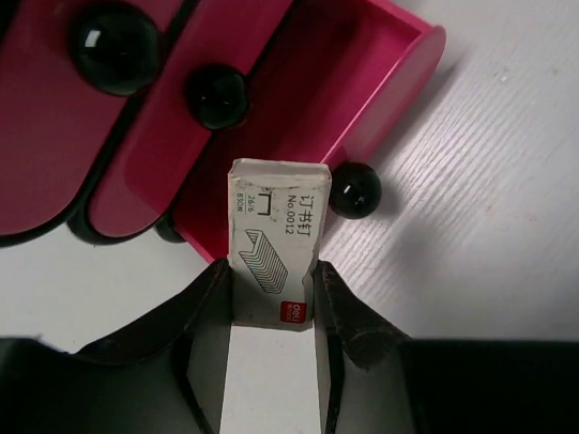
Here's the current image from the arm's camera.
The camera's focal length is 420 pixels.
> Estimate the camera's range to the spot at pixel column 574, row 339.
20.5 cm
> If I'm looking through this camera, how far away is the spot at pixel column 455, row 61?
23.4 cm
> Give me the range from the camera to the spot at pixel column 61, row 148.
15.7 cm
